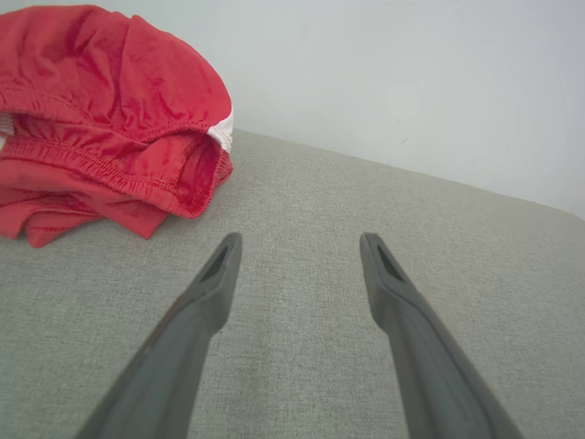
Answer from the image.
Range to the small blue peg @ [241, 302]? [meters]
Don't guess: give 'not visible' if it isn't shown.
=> not visible
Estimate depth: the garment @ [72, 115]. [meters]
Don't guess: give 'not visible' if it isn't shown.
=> 0.180 meters, roughly.
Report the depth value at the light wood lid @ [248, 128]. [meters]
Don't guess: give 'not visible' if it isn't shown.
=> not visible
